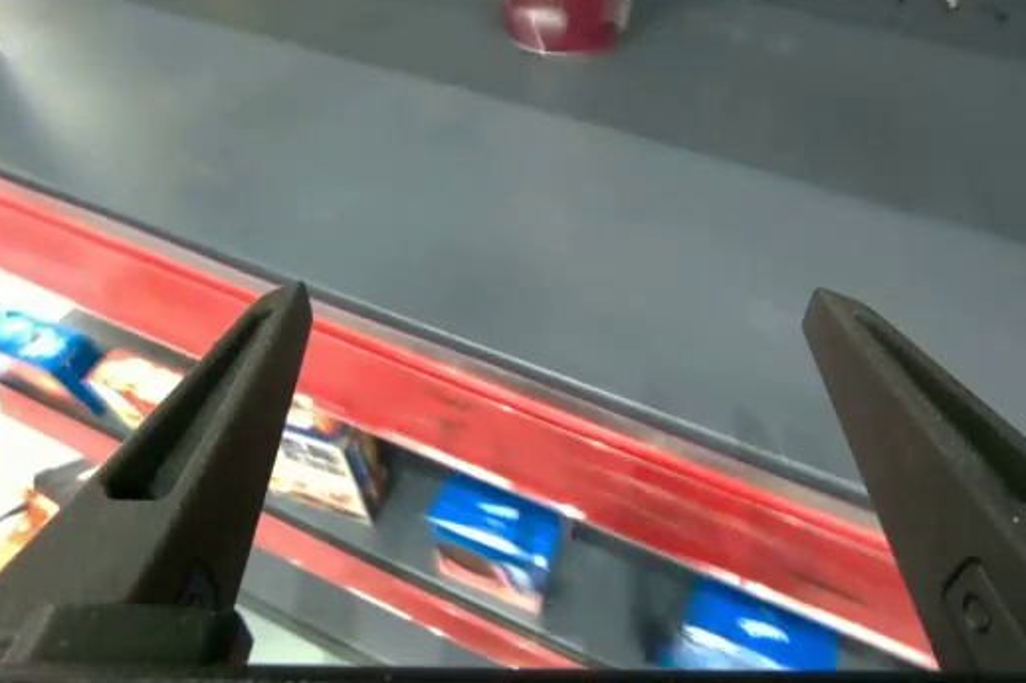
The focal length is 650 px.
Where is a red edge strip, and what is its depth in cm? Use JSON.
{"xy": [284, 541], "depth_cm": 63.5}
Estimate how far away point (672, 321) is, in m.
0.271
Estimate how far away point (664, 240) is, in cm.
29.9
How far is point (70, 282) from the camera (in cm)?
32.3
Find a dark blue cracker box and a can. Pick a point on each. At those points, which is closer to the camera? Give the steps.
Dark blue cracker box: pixel (494, 531), depth: about 46.1 cm
Can: pixel (565, 2), depth: about 34.0 cm
Depths: 34.0 < 46.1
Answer: can
